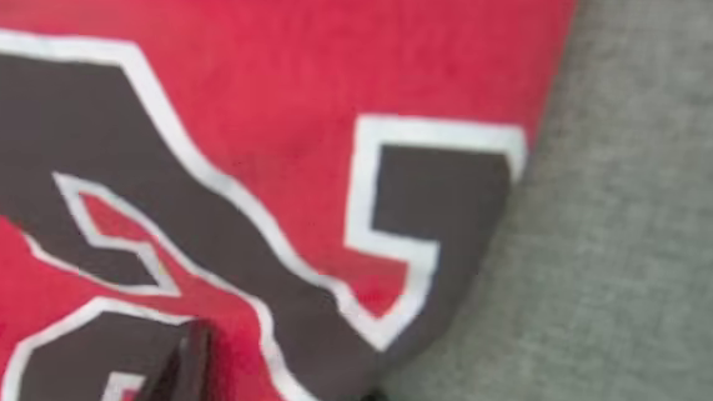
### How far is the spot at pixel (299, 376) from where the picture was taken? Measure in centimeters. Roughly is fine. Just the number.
7

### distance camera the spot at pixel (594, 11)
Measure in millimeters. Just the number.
59

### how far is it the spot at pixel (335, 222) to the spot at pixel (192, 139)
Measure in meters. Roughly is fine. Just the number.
0.02

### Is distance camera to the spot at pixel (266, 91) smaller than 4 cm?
no

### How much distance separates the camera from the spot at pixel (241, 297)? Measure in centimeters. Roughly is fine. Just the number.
7

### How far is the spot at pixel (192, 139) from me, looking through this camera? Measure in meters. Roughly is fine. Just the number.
0.07

